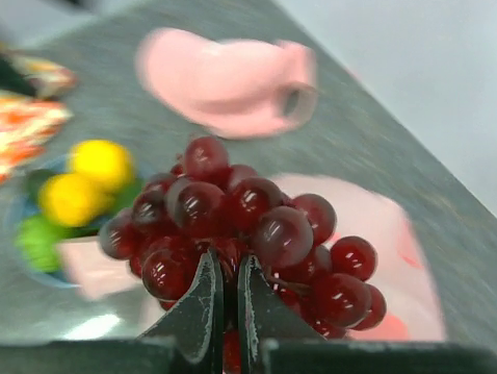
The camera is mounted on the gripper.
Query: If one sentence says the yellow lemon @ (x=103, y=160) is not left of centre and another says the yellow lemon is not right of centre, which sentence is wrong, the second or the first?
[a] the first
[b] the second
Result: a
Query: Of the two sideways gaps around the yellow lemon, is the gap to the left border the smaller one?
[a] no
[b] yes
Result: b
